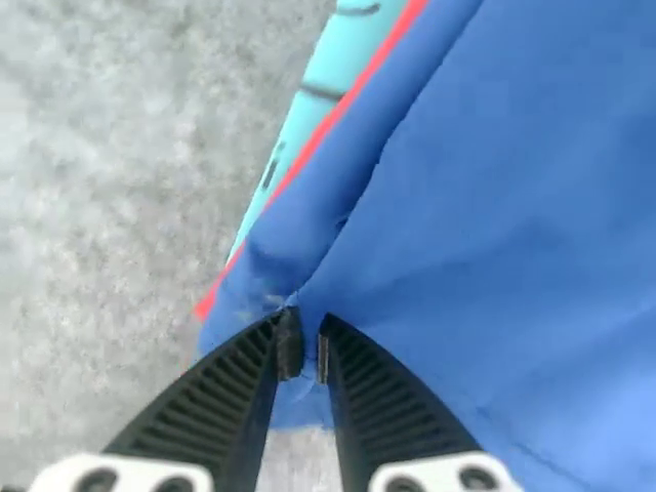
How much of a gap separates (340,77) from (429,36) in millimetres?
29

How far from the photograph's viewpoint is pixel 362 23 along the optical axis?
0.433 feet

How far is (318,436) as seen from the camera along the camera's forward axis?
0.228m

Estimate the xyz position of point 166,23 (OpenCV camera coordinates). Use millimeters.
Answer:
(-56, -72, 150)

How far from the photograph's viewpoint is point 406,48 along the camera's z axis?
4.80 inches

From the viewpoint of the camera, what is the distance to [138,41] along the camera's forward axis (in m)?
0.152

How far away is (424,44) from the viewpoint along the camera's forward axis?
0.120 meters

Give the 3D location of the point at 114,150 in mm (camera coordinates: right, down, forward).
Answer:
(-81, -35, 168)

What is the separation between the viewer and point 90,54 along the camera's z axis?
0.154 meters

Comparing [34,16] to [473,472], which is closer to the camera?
[473,472]

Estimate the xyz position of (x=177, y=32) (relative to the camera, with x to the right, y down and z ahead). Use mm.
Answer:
(-52, -70, 151)

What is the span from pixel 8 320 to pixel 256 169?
132 millimetres

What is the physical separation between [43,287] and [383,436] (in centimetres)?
17.1

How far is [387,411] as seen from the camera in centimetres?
9.3

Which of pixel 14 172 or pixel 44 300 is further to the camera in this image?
pixel 44 300

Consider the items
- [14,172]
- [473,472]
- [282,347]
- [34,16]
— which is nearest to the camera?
[473,472]

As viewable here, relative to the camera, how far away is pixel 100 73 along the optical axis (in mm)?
157

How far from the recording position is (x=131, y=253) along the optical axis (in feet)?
0.612

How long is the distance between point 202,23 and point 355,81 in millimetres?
57

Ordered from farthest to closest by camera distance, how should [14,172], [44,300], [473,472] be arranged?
[44,300] → [14,172] → [473,472]

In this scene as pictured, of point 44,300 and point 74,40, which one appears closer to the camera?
point 74,40

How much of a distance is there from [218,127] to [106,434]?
0.167 meters

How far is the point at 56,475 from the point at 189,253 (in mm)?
123
